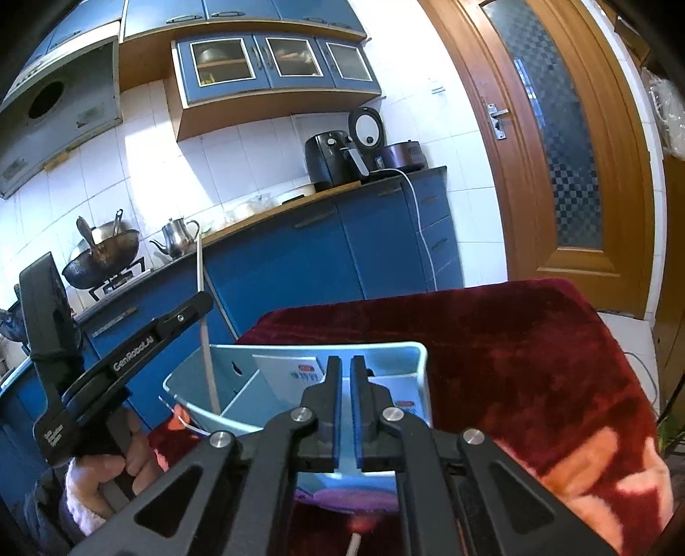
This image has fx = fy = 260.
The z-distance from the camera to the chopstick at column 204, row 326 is twenty centimetres.
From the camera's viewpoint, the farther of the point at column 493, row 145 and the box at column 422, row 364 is the point at column 493, row 145.
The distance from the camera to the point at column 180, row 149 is eighty-eight centimetres.
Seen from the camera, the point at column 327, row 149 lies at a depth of one hundred one centimetres.
